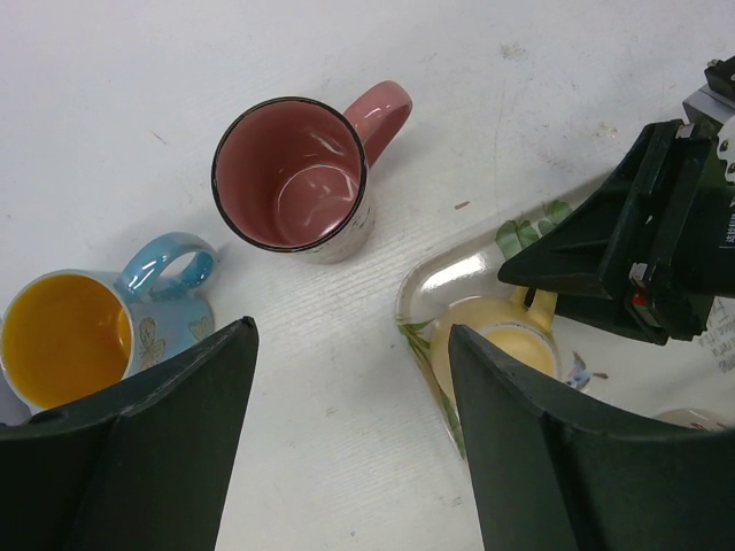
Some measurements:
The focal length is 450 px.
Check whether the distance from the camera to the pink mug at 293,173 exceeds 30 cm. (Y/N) Y
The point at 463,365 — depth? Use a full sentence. The range from the camera to the point at 463,365 is 12.5 cm.
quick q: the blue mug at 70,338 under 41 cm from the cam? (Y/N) Y
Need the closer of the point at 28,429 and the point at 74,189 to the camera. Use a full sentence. Of the point at 28,429 and the point at 74,189, the camera is closer to the point at 28,429.
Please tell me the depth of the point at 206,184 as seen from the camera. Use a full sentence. Looking through the camera, the point at 206,184 is about 37.3 cm away.
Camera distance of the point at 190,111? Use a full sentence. The z-distance from the camera to the point at 190,111 is 37.6 cm.
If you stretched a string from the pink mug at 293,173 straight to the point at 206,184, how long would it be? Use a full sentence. The distance separating the pink mug at 293,173 and the point at 206,184 is roughly 7.8 cm.
